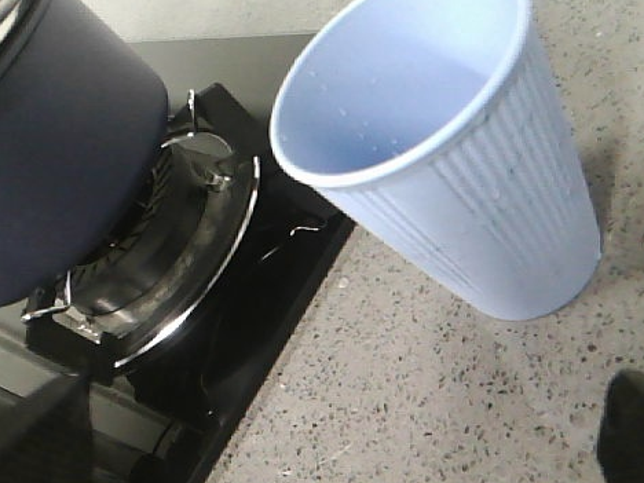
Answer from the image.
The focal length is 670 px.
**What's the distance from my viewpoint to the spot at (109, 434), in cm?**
33.6 cm

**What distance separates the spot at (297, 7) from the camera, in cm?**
49.2 cm

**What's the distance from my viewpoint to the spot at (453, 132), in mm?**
157 mm

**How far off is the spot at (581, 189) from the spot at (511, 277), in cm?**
3.5 cm

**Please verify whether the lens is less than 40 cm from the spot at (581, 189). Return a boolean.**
true

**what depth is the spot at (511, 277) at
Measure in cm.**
20.9 cm

